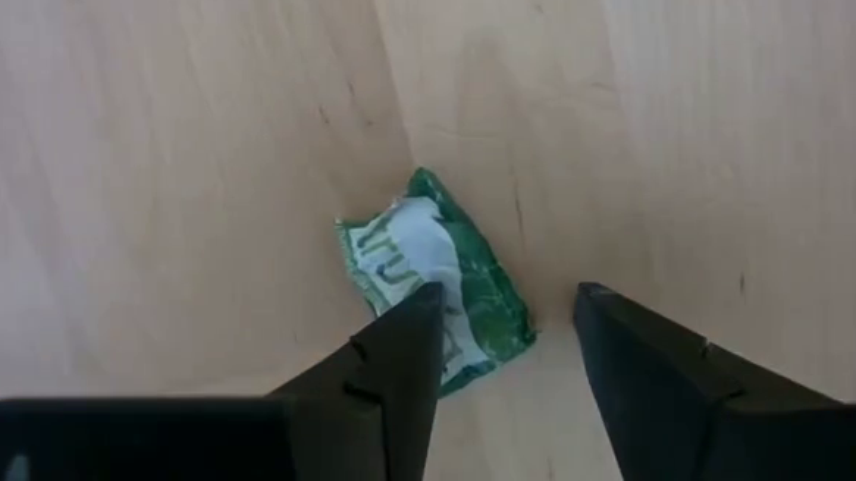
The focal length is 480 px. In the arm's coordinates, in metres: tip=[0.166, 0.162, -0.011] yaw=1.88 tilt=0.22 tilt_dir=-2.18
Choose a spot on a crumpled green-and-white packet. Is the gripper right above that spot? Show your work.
Crumpled green-and-white packet: at (454, 264)
Where the gripper would land: (510, 300)
Offset right in the image ≈ -0.012 m
Offset up in the image ≈ 0.010 m
Image right, in the arm's axes = (cos(yaw), sin(yaw)) = (cos(1.88), sin(1.88)) = (-0.304, 0.953)
Image up, in the arm's axes = (-sin(yaw), cos(yaw)) = (-0.953, -0.304)
Move = offset right × image right + offset up × image up = -0.012 × (-0.304, 0.953) + 0.010 × (-0.953, -0.304) = (-0.006, -0.014) m
Target = tip + move = (0.166, 0.162) + (-0.006, -0.014) = (0.160, 0.148) m
Length of the move = √((-0.006)² + (-0.014)²) = 0.015 m
Lined up (within 0.02 m)? 0.015 < 0.02, so yes
